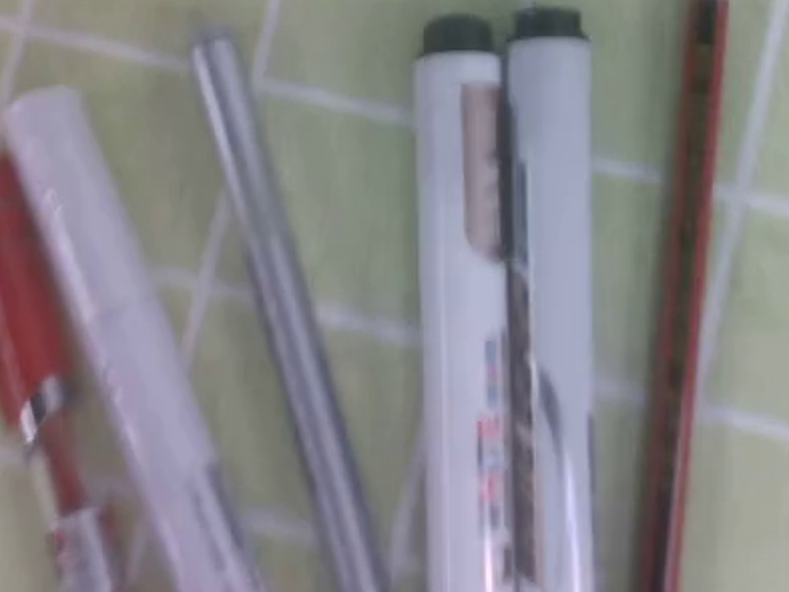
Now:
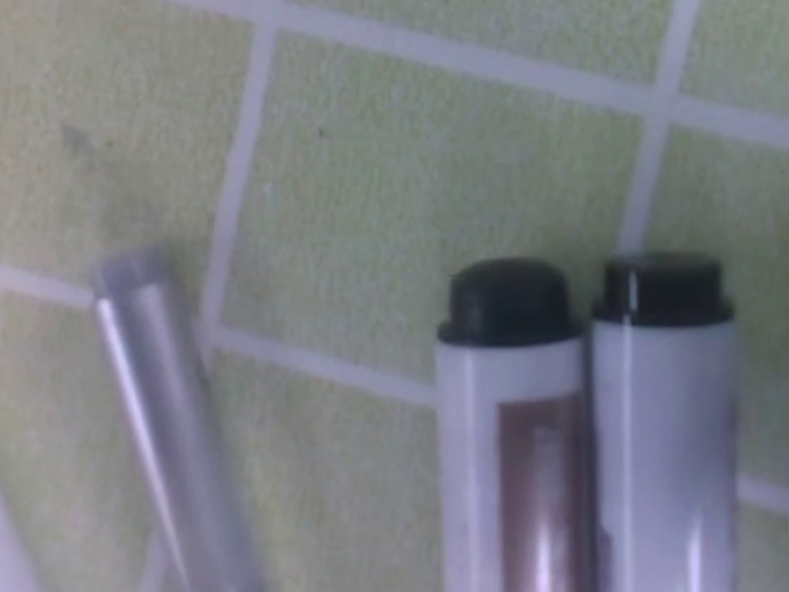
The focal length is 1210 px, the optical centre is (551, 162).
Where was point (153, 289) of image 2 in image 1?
[226, 42]
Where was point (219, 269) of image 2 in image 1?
[267, 41]
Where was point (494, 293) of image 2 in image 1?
[450, 29]
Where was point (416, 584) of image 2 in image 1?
[389, 231]
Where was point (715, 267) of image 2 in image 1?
[571, 11]
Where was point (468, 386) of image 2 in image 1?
[428, 82]
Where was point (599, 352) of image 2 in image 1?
[512, 61]
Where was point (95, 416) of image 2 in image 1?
[180, 137]
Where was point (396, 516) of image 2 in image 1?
[377, 189]
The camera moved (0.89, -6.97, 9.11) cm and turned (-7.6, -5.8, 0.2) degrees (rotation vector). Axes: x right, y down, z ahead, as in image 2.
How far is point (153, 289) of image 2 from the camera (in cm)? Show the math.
In image 1: (226, 42)
Lens distortion: small
Corrected for the turn = (226, 42) rotated by (7.6, 5.8, -0.2) degrees = (348, -118)
Parallax in y = -118 - 289 = -407 px
Pixels from centre = -118 - 162 = -280 px
Depth = (focal length * move down - pixels from centre * move ahead) / parallax = (1210 * (-6.97) - (-280) * 9.11) / (-407) = (-8433.7 - (-2550.8)) / (-407) = -5882.9 / (-407) = 14.5 cm
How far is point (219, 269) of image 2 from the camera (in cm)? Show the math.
In image 1: (267, 41)
Lens distortion: small
Corrected for the turn = (267, 41) rotated by (7.6, 5.8, -0.2) degrees = (388, -120)
Parallax in y = -120 - 269 = -389 px
Pixels from centre = -120 - 162 = -282 px
Depth = (focal length * move down - pixels from centre * move ahead) / parallax = (1210 * (-6.97) - (-282) * 9.11) / (-389) = (-8433.7 - (-2569.02)) / (-389) = -5864.68 / (-389) = 15.1 cm
